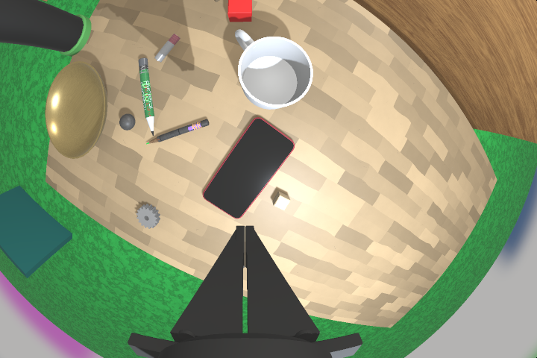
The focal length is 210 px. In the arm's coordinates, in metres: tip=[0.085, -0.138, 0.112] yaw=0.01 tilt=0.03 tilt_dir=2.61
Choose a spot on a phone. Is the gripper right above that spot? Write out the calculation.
Phone: at (248, 168)
Spot straight below the gripper: (248, 166)
Offset right in the picture ≈ 0.000 m
Offset up in the picture ≈ -0.002 m
Picture right, in the arm's axes = (cos(yaw), sin(yaw)) = (cos(0.01), sin(0.01)) = (1.000, 0.010)
Picture up, in the arm's axes = (-sin(yaw), cos(yaw)) = (-0.010, 1.000)
Move = offset right × picture right + offset up × picture up = 0.000 × (1.000, 0.010) + (-0.002) × (-0.010, 1.000) = (0.000, -0.002) m
Target = tip + move = (0.085, -0.138) + (0.000, -0.002) = (0.085, -0.140) m
Distance to move = √(0.000² + (-0.002)²) = 0.002 m
Lined up (within 0.02 m)? 0.002 < 0.02, so yes
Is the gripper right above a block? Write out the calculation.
Block: at (281, 201)
Spot straight below the gripper: (248, 166)
Offset right in the picture ≈ 0.052 m
Offset up in the picture ≈ -0.053 m
Picture right, in the arm's axes = (cos(yaw), sin(yaw)) = (cos(0.01), sin(0.01)) = (1.000, 0.010)
Picture up, in the arm's axes = (-sin(yaw), cos(yaw)) = (-0.010, 1.000)
Move = offset right × picture right + offset up × picture up = 0.052 × (1.000, 0.010) + (-0.053) × (-0.010, 1.000) = (0.053, -0.052) m
Target = tip + move = (0.085, -0.138) + (0.053, -0.052) = (0.138, -0.190) m
Distance to move = √(0.053² + (-0.052)²) = 0.074 m
Lined up (within 0.02 m)? 0.074 ≥ 0.02, so no
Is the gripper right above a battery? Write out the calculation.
Battery: at (167, 48)
Spot straight below the gripper: (248, 166)
Offset right in the picture ≈ -0.128 m
Offset up in the picture ≈ 0.193 m
Picture right, in the arm's axes = (cos(yaw), sin(yaw)) = (cos(0.01), sin(0.01)) = (1.000, 0.010)
Picture up, in the arm's axes = (-sin(yaw), cos(yaw)) = (-0.010, 1.000)
Move = offset right × picture right + offset up × picture up = -0.128 × (1.000, 0.010) + 0.193 × (-0.010, 1.000) = (-0.130, 0.192) m
Target = tip + move = (0.085, -0.138) + (-0.130, 0.192) = (-0.045, 0.054) m
Distance to move = √((-0.130)² + 0.192²) = 0.232 m
Lined up (within 0.02 m)? 0.232 ≥ 0.02, so no
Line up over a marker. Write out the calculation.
Marker: at (146, 92)
Spot straight below the gripper: (248, 166)
Offset right in the picture ≈ -0.162 m
Offset up in the picture ≈ 0.123 m
Picture right, in the arm's axes = (cos(yaw), sin(yaw)) = (cos(0.01), sin(0.01)) = (1.000, 0.010)
Picture up, in the arm's axes = (-sin(yaw), cos(yaw)) = (-0.010, 1.000)
Move = offset right × picture right + offset up × picture up = -0.162 × (1.000, 0.010) + 0.123 × (-0.010, 1.000) = (-0.163, 0.121) m
Target = tip + move = (0.085, -0.138) + (-0.163, 0.121) = (-0.078, -0.017) m
Distance to move = √((-0.163)² + 0.121²) = 0.203 m
Lined up already (within 0.02 m)? 0.203 ≥ 0.02, so no
